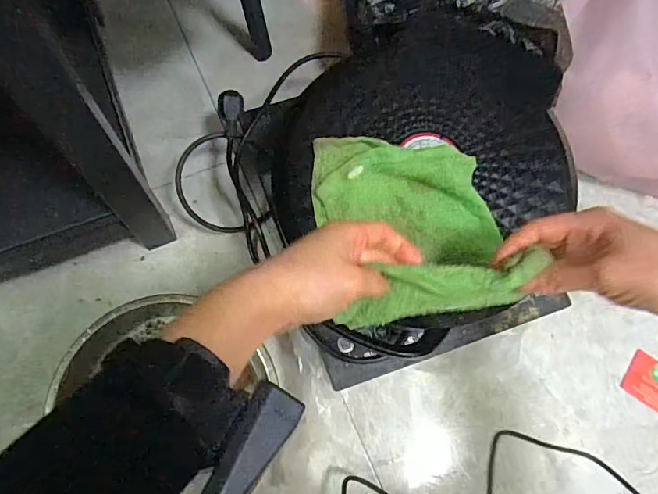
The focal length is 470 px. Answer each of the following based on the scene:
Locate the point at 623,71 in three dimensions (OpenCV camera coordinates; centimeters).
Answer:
(31.9, -19.1, 53.4)

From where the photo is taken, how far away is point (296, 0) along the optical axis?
0.717m

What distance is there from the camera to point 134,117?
24.49 inches

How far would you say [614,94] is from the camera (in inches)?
21.58

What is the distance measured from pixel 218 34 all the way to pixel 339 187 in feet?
1.316

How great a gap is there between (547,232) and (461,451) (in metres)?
0.303

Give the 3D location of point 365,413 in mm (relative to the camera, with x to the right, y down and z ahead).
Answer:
(41, 188, 536)

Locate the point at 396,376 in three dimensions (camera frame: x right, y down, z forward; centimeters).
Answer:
(7.8, 14.9, 55.0)

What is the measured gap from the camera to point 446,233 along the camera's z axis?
1.418 ft

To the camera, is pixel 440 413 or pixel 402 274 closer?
pixel 402 274

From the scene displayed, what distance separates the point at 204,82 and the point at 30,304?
370 millimetres

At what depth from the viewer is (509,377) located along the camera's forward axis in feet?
1.838

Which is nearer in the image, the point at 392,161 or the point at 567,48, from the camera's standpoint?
the point at 392,161

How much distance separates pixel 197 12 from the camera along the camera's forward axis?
27.70 inches

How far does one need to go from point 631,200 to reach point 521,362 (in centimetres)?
27.7

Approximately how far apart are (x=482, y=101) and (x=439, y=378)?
12.05 inches

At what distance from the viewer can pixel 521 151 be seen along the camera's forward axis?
46.6cm

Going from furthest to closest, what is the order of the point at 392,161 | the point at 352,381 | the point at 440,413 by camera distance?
the point at 440,413 → the point at 352,381 → the point at 392,161

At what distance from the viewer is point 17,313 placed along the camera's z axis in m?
0.532

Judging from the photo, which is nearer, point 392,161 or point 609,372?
point 392,161

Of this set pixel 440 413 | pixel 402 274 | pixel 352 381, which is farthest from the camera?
pixel 440 413

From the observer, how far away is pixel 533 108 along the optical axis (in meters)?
0.479

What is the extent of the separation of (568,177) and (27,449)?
474 mm
